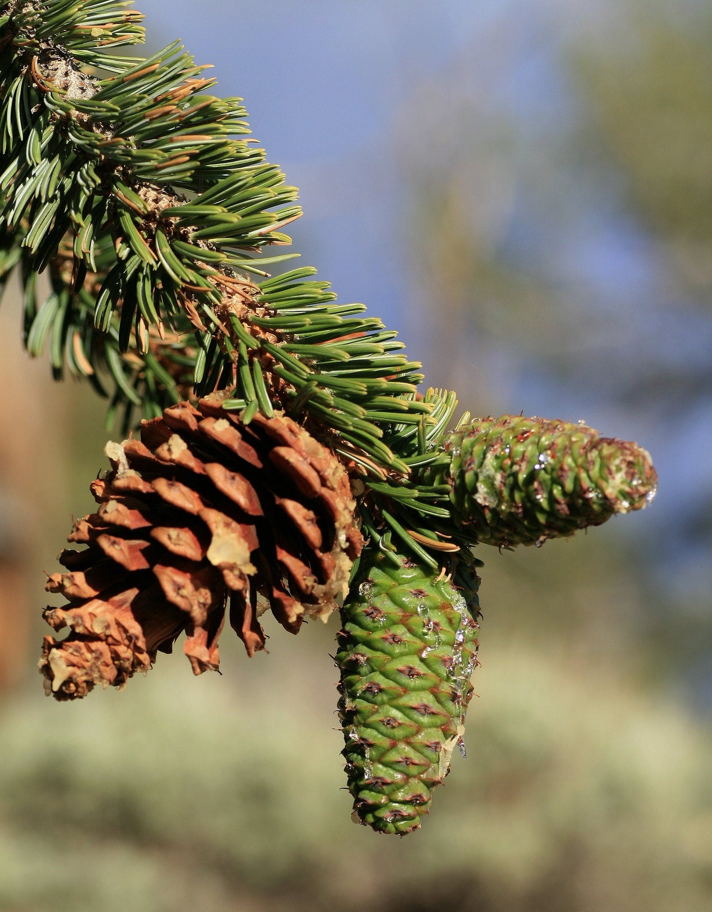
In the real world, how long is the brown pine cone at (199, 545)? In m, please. 0.081 m
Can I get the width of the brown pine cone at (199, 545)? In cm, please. 5.6 cm
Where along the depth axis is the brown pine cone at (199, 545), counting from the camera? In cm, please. 27.6 cm
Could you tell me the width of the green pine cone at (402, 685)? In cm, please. 3.2 cm
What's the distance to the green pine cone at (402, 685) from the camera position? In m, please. 0.304 m
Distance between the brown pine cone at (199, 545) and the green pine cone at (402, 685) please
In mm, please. 65 mm
